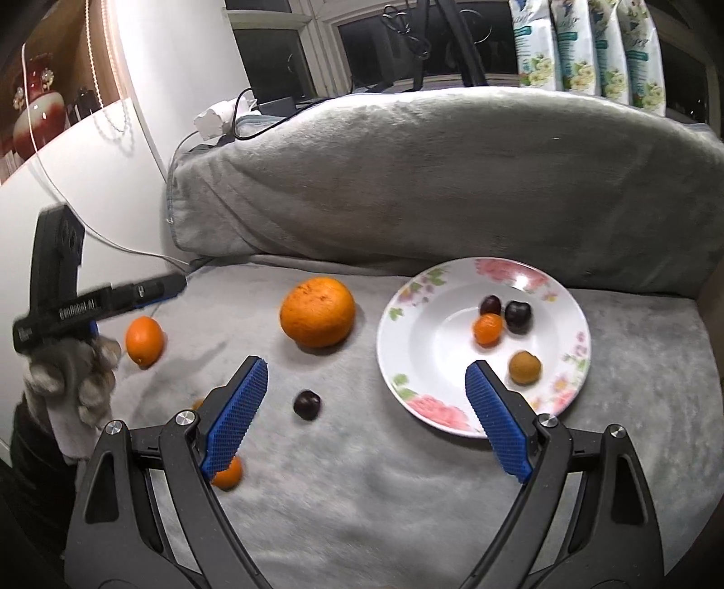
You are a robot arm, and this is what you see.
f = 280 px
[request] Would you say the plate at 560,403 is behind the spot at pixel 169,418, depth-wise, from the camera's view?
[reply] no
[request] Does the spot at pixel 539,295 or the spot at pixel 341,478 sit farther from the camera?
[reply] the spot at pixel 539,295
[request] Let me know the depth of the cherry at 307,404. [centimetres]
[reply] roughly 20.9 cm
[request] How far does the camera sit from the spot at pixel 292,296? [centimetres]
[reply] roughly 26.2 cm
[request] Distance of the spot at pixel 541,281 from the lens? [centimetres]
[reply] roughly 22.5 cm
